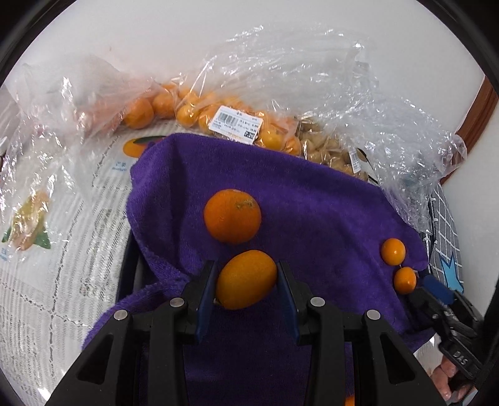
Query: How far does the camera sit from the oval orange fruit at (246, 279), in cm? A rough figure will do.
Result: 11
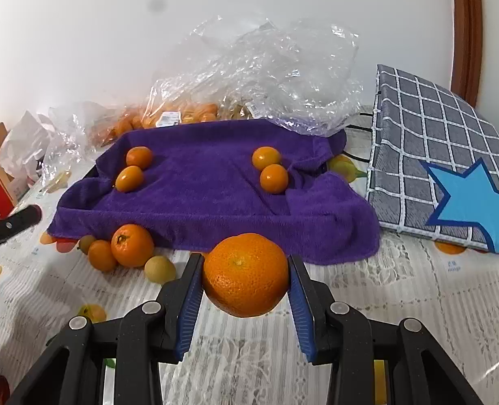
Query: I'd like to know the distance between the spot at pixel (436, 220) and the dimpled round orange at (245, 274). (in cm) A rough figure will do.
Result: 20
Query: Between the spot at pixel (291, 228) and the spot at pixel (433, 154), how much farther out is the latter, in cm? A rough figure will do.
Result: 6
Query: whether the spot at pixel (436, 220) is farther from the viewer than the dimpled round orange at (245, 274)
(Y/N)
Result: Y.
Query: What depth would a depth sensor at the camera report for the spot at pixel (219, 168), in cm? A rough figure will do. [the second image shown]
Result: 33
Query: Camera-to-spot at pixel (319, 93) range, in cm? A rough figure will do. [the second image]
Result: 34
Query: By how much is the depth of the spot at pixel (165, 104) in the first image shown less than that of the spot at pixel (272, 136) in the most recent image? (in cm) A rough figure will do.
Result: 15
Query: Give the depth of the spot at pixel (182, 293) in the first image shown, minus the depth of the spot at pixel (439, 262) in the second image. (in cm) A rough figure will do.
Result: -9
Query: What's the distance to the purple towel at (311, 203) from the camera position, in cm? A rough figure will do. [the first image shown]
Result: 20
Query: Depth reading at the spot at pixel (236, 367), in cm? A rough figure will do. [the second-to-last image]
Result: 10
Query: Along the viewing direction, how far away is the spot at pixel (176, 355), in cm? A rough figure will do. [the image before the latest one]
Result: 5
